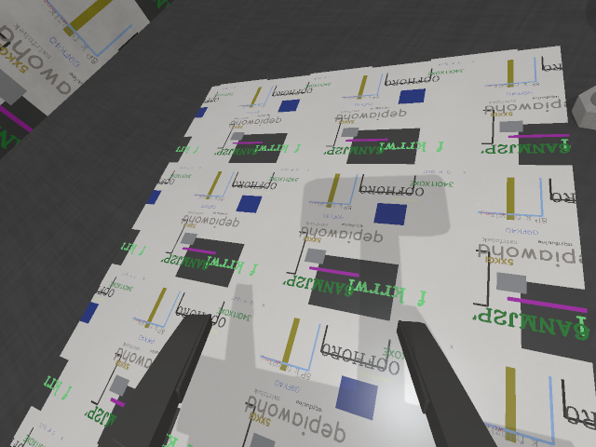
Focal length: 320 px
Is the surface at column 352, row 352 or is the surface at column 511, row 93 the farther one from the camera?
surface at column 511, row 93

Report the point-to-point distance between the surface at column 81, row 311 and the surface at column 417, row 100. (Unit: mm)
208

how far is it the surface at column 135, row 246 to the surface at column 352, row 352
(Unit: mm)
134

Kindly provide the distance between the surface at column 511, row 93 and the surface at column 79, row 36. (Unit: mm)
551

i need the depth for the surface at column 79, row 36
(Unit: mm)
458

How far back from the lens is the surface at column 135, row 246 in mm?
183

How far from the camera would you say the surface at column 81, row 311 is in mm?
171

